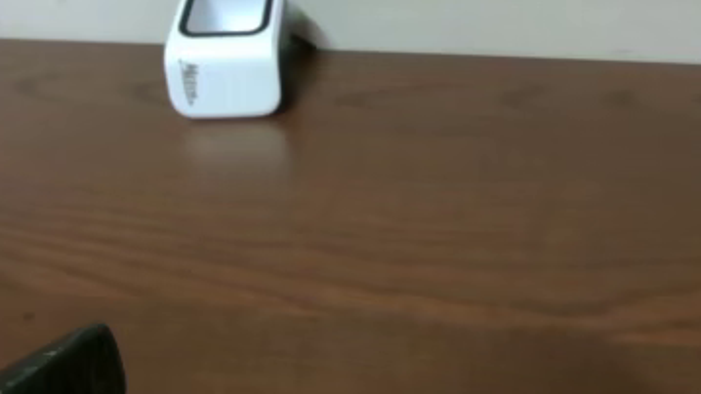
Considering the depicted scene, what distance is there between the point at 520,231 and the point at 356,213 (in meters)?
0.103

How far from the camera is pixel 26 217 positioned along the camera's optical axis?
434 millimetres

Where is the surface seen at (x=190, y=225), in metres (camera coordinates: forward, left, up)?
(0.409, 0.097, -0.017)

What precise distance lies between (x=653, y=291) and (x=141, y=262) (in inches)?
11.24

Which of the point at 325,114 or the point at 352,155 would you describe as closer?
the point at 352,155

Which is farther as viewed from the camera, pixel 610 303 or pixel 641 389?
pixel 610 303

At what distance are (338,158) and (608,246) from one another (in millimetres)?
197

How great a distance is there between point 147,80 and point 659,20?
0.463 m

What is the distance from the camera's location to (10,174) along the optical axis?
0.480 metres

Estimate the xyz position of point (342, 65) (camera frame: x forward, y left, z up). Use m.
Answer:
(0.592, 0.006, 0.124)

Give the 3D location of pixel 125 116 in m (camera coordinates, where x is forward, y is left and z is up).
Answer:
(0.542, 0.181, 0.067)

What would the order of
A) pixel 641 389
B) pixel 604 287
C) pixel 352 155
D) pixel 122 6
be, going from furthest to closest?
pixel 122 6 > pixel 352 155 > pixel 604 287 > pixel 641 389

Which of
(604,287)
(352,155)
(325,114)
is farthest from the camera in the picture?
(325,114)

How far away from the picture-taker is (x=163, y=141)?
499 millimetres

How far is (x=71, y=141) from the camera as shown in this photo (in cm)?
51.1

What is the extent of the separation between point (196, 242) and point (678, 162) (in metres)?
0.322

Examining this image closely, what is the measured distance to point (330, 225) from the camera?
0.395 meters

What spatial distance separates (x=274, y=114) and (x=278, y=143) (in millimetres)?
46

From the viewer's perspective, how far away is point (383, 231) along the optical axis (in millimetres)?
387

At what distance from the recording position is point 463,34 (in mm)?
578

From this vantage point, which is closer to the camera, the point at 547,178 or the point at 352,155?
the point at 547,178

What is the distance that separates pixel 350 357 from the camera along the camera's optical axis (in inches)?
12.26

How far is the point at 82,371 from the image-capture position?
0.093 m
